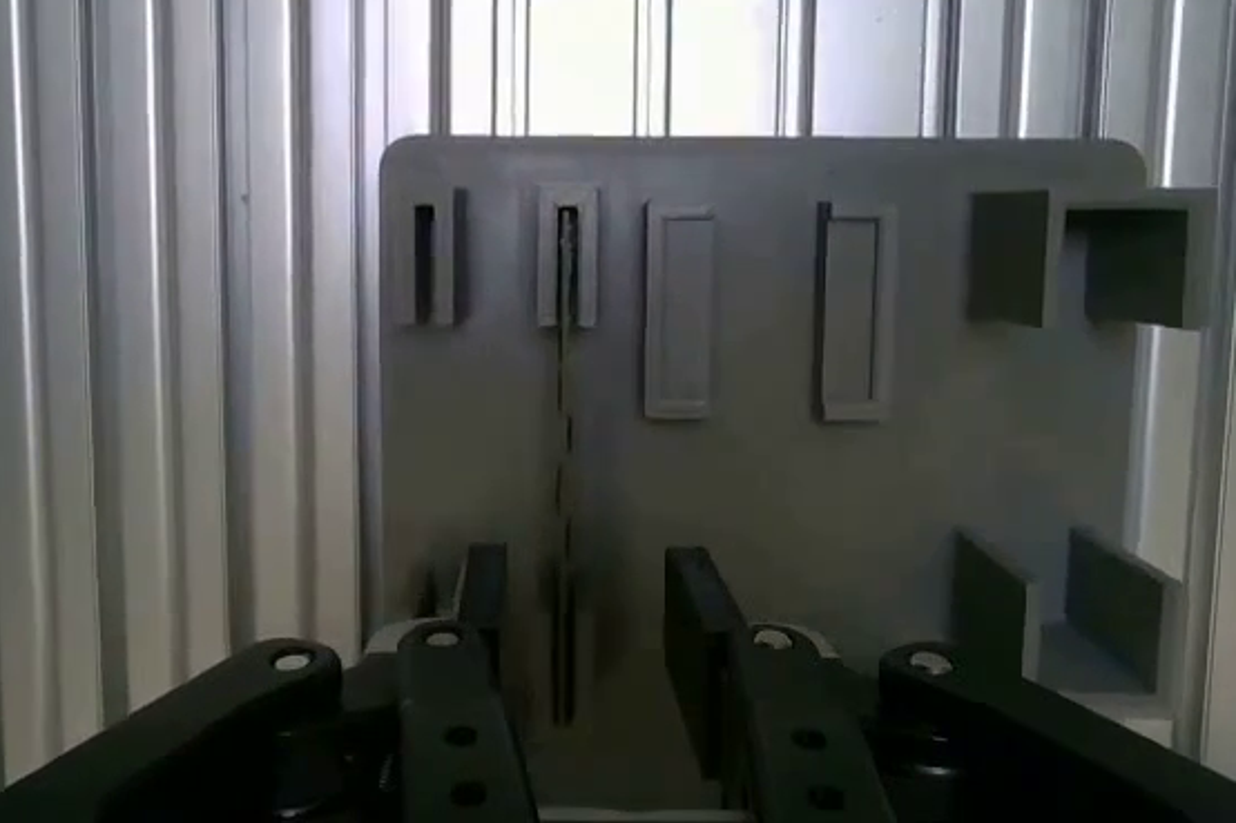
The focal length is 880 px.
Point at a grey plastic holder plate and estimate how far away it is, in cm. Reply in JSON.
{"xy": [797, 409], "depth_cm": 24.1}
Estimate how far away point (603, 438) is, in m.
0.24
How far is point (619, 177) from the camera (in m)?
0.24
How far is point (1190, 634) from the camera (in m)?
0.25
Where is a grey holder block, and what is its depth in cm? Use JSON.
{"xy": [1150, 237], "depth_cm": 21.2}
